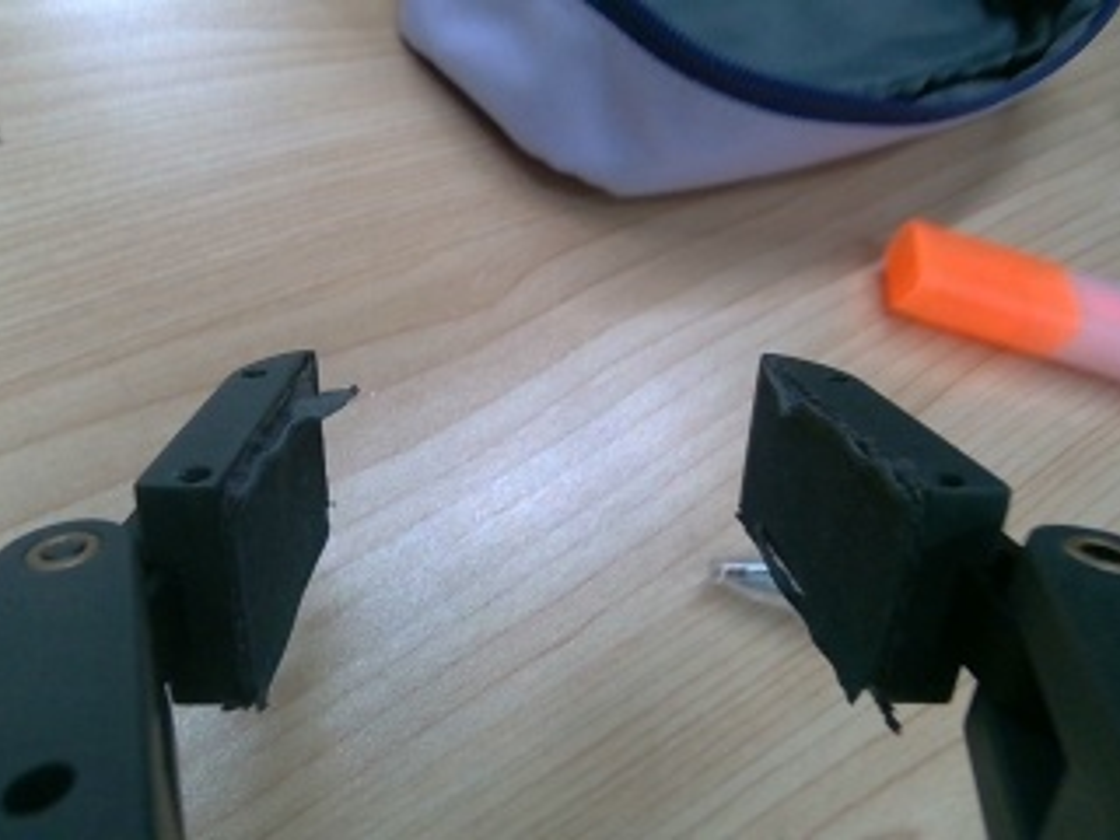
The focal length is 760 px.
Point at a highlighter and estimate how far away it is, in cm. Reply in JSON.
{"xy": [1044, 313], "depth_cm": 17.5}
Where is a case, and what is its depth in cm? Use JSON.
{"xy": [726, 106], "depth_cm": 15.8}
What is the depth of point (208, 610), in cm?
7.2
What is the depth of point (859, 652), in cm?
8.1
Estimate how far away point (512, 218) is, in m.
0.18
